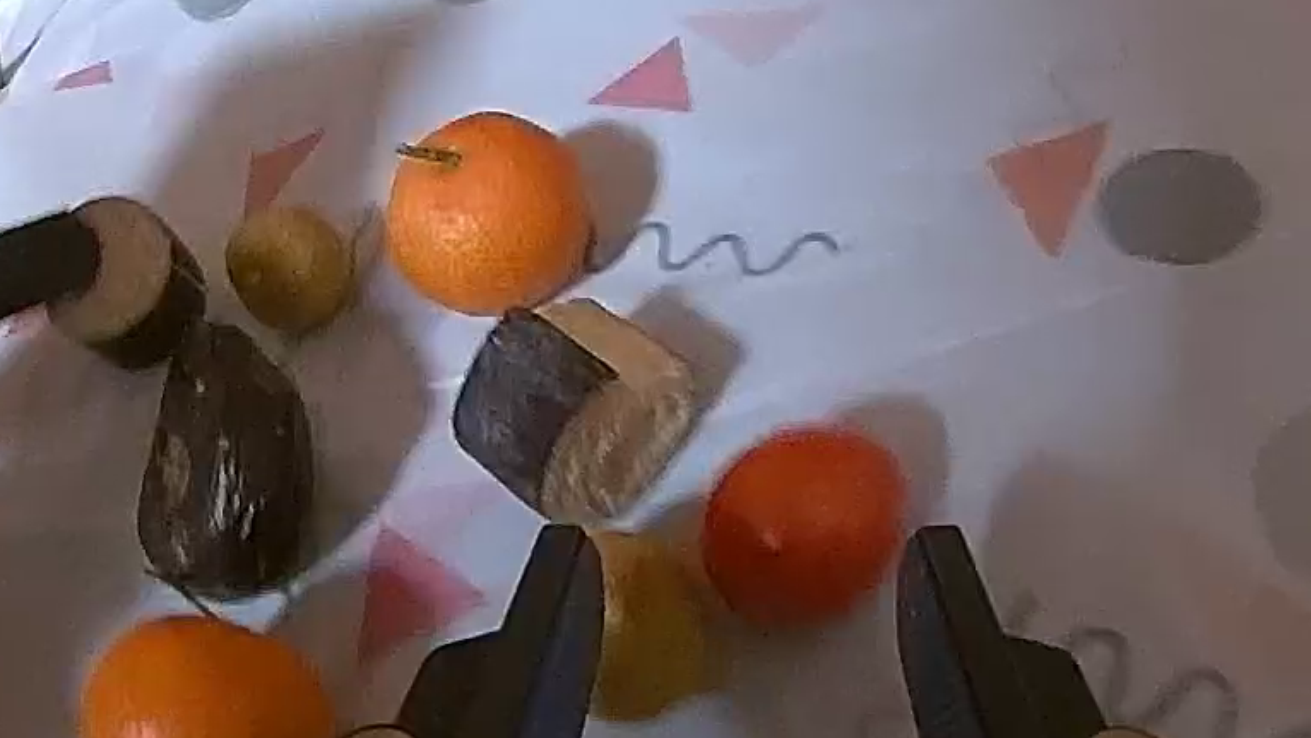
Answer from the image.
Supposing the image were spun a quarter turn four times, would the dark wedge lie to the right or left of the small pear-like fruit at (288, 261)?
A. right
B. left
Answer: A. right
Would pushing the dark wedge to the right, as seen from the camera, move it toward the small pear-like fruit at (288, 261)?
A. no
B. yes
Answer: A. no
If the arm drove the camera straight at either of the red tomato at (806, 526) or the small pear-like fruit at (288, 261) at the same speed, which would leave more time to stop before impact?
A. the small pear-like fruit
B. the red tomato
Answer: A. the small pear-like fruit
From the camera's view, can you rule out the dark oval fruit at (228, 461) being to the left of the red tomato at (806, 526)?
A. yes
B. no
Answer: B. no
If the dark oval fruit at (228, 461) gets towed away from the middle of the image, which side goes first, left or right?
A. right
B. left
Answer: B. left
